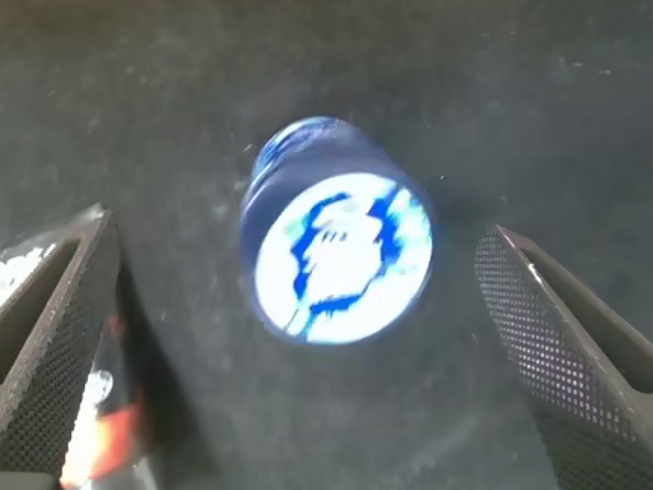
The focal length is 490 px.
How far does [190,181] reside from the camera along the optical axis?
18.8cm

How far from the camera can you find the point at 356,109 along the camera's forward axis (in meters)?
0.185

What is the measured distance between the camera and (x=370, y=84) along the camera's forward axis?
0.597 feet

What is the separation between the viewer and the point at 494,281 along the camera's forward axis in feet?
0.414

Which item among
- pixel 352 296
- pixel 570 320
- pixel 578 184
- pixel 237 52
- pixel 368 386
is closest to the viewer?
pixel 570 320

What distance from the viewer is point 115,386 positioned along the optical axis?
0.187 metres

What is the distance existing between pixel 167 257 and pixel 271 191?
0.342 feet

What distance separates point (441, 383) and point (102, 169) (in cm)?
17.2

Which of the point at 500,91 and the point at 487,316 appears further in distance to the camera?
the point at 487,316

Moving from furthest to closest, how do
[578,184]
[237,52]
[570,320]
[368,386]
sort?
[368,386] → [578,184] → [237,52] → [570,320]

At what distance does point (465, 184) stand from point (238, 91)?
0.304 ft

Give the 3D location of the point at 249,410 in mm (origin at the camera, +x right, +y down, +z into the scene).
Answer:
(-36, 77, 225)

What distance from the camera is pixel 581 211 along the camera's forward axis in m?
0.205

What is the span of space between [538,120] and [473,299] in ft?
0.242

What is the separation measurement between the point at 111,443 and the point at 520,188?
0.188 meters

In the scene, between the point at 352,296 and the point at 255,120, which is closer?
the point at 352,296

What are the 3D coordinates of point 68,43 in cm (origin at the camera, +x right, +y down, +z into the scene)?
(-9.3, -7.3, 16.8)

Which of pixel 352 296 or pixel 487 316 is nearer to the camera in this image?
pixel 352 296

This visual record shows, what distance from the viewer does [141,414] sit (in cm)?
19.5

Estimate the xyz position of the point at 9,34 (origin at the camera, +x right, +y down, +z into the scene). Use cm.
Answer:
(-11.4, -7.6, 16.5)

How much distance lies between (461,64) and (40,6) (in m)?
0.150

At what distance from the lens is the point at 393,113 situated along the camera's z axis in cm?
18.6

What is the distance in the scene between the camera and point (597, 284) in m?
0.217
